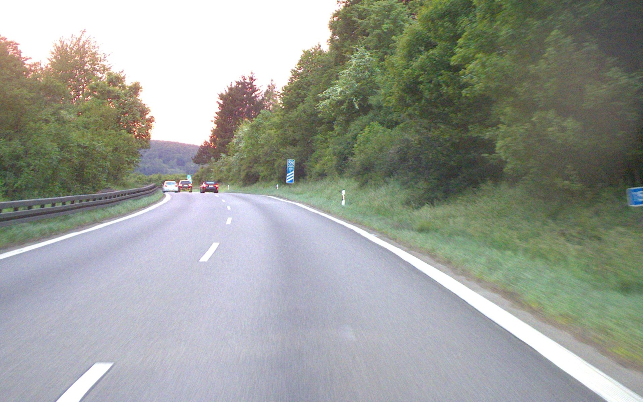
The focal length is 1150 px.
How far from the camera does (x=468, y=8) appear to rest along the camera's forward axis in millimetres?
35195

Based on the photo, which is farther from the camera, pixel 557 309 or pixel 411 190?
pixel 411 190

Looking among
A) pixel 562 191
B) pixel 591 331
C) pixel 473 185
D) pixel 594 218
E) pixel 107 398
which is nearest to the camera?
pixel 107 398

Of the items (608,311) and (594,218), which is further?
(594,218)

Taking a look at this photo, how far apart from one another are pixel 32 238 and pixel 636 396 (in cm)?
2124

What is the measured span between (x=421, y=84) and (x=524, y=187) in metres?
9.87

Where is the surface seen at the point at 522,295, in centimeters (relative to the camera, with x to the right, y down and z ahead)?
(260, 125, 1471)

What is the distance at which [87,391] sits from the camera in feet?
26.7

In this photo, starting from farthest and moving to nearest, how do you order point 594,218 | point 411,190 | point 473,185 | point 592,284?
1. point 411,190
2. point 473,185
3. point 594,218
4. point 592,284

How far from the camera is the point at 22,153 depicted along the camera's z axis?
55.8 metres

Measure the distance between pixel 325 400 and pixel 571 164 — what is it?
2179cm

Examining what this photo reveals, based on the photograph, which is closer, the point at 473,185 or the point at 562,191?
the point at 562,191

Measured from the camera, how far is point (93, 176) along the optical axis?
69.6m

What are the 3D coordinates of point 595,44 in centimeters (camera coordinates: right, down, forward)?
(549, -302, 2280)

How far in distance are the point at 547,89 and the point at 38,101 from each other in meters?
38.3

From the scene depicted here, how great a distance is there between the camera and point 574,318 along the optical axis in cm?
1204

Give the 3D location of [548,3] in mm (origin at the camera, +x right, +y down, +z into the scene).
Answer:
(4841, -4060, 24236)

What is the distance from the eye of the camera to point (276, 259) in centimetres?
2121

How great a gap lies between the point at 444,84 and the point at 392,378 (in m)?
29.2

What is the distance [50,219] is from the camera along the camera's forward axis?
3166 centimetres

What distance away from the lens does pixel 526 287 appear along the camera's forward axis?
14870 millimetres

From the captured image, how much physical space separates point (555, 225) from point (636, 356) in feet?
47.7

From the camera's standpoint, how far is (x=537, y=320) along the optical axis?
495 inches
